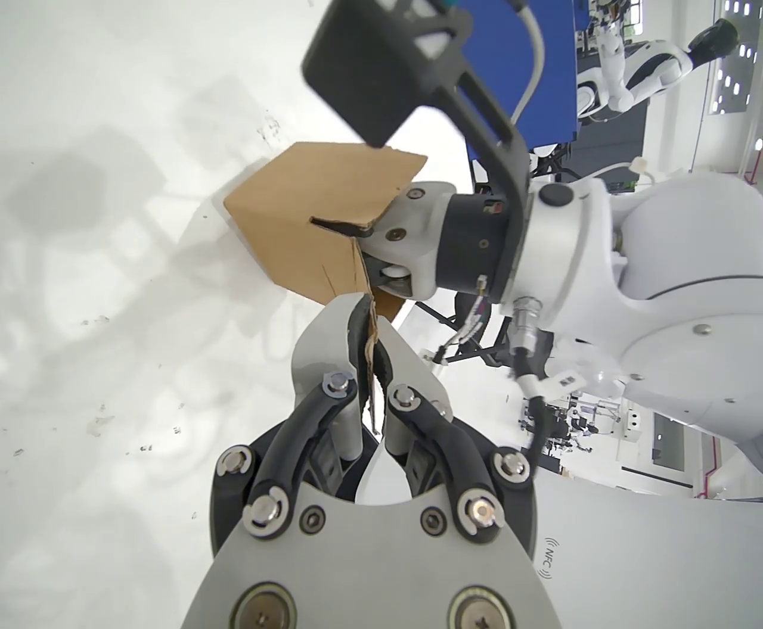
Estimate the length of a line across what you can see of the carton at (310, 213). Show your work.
True size ≈ 11.7 cm
Edges: (279, 285), (341, 144)
Size in pixels = √((341 − 279)² + (285 − 144)²) = 154 px
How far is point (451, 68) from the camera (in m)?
0.086
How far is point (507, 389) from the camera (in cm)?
454.6
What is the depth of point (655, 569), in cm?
23.8
